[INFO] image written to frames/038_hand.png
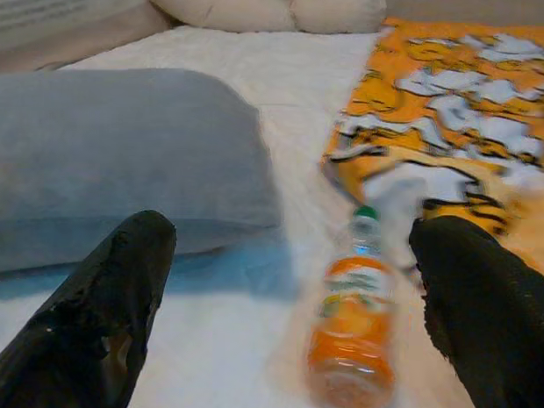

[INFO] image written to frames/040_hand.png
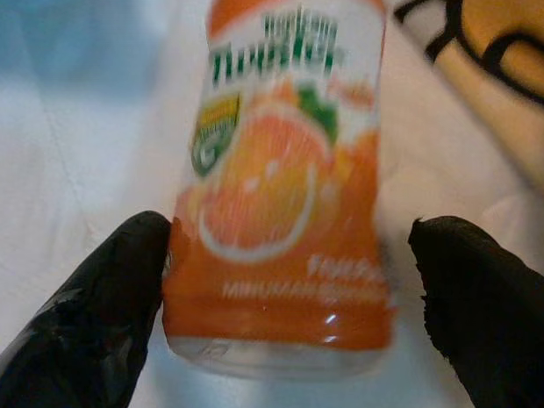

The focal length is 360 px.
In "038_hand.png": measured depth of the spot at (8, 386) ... 50 millimetres
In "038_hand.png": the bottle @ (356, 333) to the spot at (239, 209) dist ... 118 millimetres
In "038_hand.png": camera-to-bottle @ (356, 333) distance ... 237 millimetres
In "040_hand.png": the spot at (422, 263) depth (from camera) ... 94 millimetres
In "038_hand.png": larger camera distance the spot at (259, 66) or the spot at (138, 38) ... the spot at (138, 38)
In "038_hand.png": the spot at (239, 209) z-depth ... 269 millimetres
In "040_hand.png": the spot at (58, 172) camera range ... 124 millimetres
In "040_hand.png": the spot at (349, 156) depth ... 81 millimetres
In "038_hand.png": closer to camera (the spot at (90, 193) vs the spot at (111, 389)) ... the spot at (111, 389)
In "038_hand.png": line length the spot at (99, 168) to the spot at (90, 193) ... 21 millimetres
